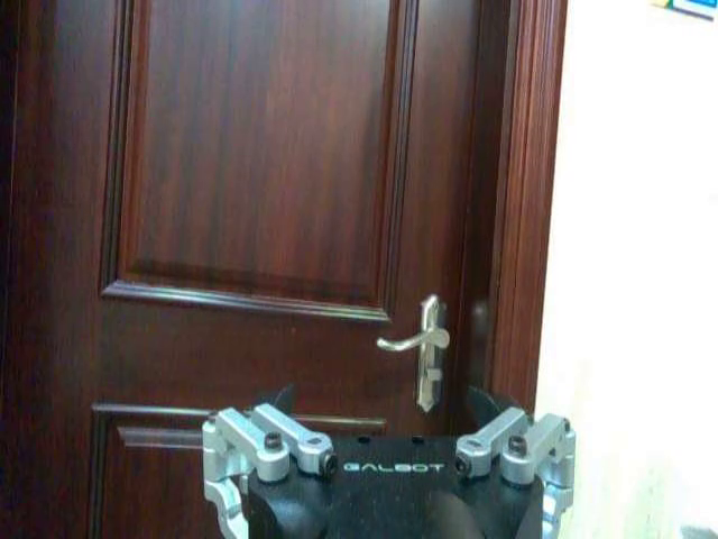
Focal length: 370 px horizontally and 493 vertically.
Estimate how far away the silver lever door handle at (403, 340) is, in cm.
57.8
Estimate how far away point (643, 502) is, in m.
0.56
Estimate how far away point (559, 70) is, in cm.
51.4
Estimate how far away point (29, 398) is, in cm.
50.5
